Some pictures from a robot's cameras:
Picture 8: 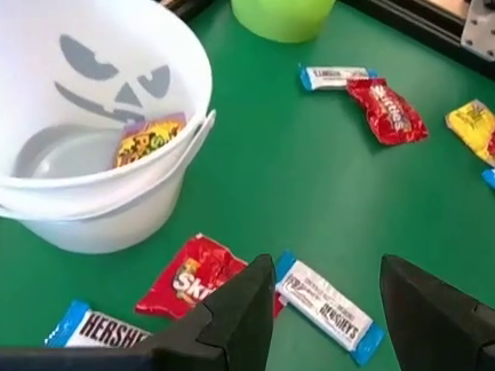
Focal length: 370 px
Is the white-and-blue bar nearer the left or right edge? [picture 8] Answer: right
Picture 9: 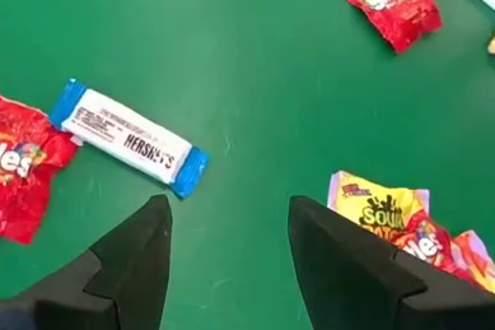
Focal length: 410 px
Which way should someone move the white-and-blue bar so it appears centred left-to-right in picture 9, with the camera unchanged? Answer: right
